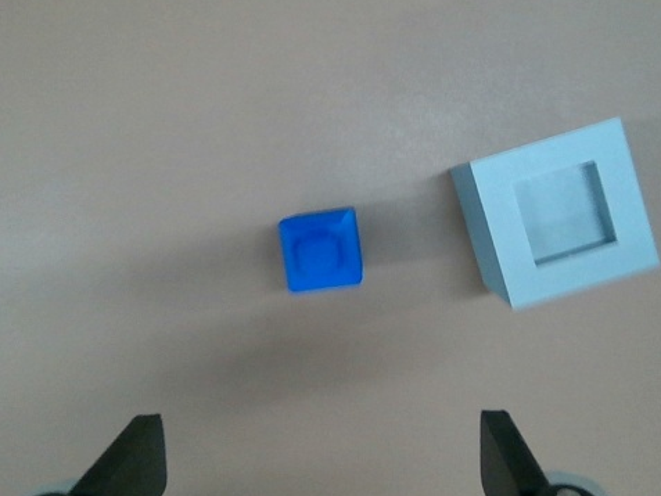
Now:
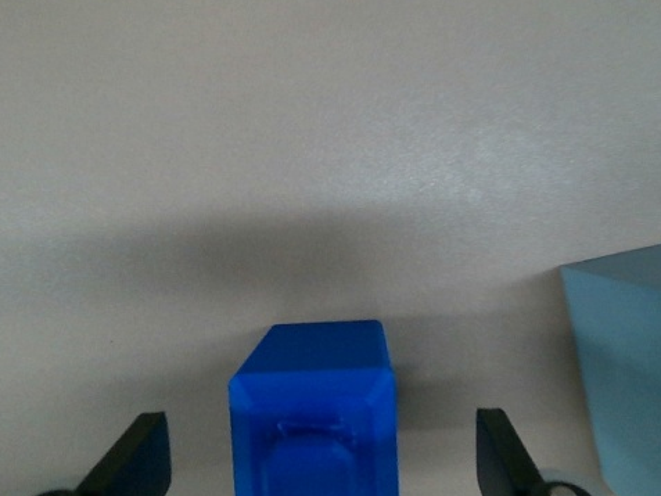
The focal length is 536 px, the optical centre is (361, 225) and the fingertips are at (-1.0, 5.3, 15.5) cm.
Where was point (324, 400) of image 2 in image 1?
[322, 226]
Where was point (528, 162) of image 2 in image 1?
[427, 112]
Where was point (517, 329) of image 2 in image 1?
[429, 205]
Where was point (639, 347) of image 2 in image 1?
[469, 196]
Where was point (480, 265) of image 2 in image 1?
[405, 173]
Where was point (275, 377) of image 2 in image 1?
[298, 216]
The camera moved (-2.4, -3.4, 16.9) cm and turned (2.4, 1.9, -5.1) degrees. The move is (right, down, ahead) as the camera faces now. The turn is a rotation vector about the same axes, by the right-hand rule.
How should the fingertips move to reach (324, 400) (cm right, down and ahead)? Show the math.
Same point in image 1: (322, 226)
Lens distortion: small
Corrected for the turn = (322, 226) rotated by (-2.4, -1.9, 5.1) degrees = (303, 244)
Parallax in y = 244 − 400 = -156 px
Pixels from centre = 244 − 225 = 19 px
Depth = (focal length × move down − pixels from centre × move ahead) / parallax = (536 × (-3.4) − 19 × 16.9) / (-156) = (-1822.4 − 321.1) / (-156) = -2143.5 / (-156) = 13.7 cm
Right of the camera = (x − centre x) × depth / focal length = (324 − 361) × 13.7 / 536 = -0.9 cm
Down from the camera = (y − centre y) × depth / focal length = (400 − 225) × 13.7 / 536 = 4.5 cm
Offset = (right, down, depth) − fingertips = (-0.9, 4.5, 13.7) − (-1.0, 5.3, 15.5) = (0.1, -0.8, -1.8) cm
Between the fingers? maybe
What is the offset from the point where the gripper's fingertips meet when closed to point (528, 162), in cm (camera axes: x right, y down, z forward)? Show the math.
Same point in image 1: (427, 112)
Lens distortion: small
Corrected for the turn = (427, 112) rotated by (-2.4, -1.9, 5.1) degrees = (417, 141)
Parallax in x = 417 − 528 = -111 px
Pixels from centre = 417 − 361 = 56 px
Depth = (focal length × move right − pixels from centre × move ahead) / parallax = (536 × (-2.4) − 56 × 16.9) / (-111) = (-1286.4 − 946.4) / (-111) = -2232.8 / (-111) = 20.1 cm
Right of the camera = (x − centre x) × depth / focal length = (528 − 361) × 20.1 / 536 = 6.3 cm
Down from the camera = (y − centre y) × depth / focal length = (162 − 225) × 20.1 / 536 = -2.4 cm
Offset = (right, down, depth) − fingertips = (6.3, -2.4, 20.1) − (-1.0, 5.3, 15.5) = (7.3, -7.7, 4.6) cm
Between the fingers? no
